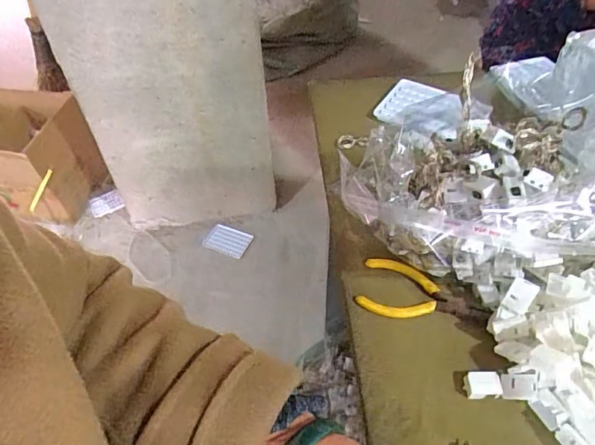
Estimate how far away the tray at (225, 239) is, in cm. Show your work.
Opposite edges: (208, 234), (248, 248)
Real size across the view ≈ 12.7 cm
Size in pixels = √((248 − 208)² + (248 − 234)²) = 42 px
Focal length ≈ 450 px
Distance from the camera = focal length × real size ÷ size in pixels = 450 × 12.7 ÷ 42 = 136.1 cm
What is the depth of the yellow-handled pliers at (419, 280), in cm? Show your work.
Opposite edges: (354, 297), (489, 315)
Real size across the view ≈ 12.4 cm
Size in pixels = √((489 − 354)² + (315 − 297)²) = 136 px
Distance from the camera = focal length × real size ÷ size in pixels = 450 × 12.4 ÷ 136 = 41.0 cm
